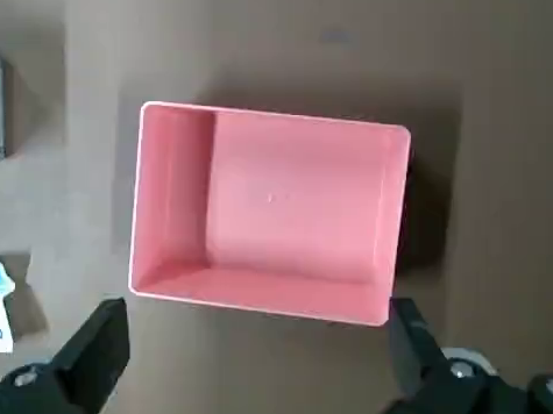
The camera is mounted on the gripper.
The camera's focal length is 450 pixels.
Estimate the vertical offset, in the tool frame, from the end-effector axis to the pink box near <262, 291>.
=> down: 0.18 meters
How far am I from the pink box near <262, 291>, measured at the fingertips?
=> about 0.45 meters
